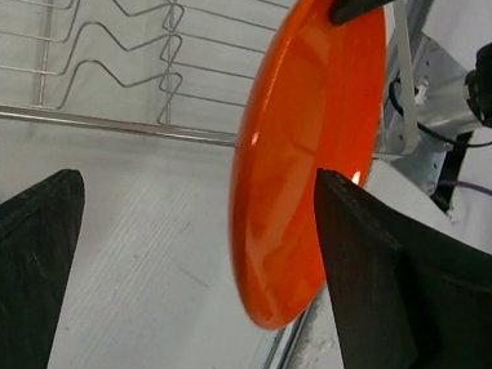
Moving forward 0.088 metres along where it's aimed, does the hand stay short of the orange plate at column 311, row 145?
(a) Yes
(b) No
b
Lateral shift needed to align the end effector with the orange plate at column 311, row 145?
(a) 0.05 metres to the right
(b) 0.05 metres to the left
a
